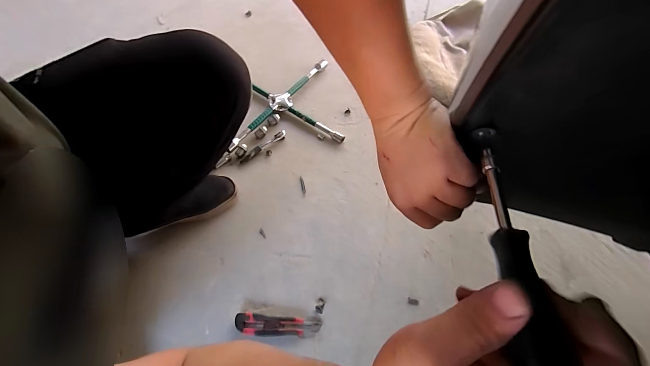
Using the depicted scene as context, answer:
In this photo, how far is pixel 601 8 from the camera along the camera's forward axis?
0.446 feet

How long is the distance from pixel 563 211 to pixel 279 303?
509mm

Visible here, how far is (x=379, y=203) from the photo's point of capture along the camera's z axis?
2.305 ft

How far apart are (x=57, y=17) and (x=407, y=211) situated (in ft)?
5.126

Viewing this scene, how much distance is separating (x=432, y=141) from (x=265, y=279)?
0.498m

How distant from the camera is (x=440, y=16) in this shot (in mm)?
1075

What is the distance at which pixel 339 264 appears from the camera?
631 millimetres

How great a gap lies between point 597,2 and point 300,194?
621 millimetres

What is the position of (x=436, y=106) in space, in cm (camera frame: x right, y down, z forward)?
(9.8, -6.7, 24.4)

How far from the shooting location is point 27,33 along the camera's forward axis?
1.127 meters

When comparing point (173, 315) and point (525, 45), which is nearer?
point (525, 45)

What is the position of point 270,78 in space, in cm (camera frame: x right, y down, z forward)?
(-18.4, -35.6, 94.7)

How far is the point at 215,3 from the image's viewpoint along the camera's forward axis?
111.4 centimetres

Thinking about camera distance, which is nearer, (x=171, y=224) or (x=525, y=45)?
(x=525, y=45)

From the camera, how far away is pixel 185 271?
59.9 centimetres

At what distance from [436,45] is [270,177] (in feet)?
2.553

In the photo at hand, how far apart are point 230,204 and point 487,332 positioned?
617mm

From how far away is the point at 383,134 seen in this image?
0.271 meters

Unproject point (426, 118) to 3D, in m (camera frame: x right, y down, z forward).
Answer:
(0.089, -0.056, 0.242)

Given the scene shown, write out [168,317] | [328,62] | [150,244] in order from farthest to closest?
1. [328,62]
2. [150,244]
3. [168,317]

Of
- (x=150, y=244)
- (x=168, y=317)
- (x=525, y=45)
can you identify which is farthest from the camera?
(x=150, y=244)

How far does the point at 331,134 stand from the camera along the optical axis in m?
0.794
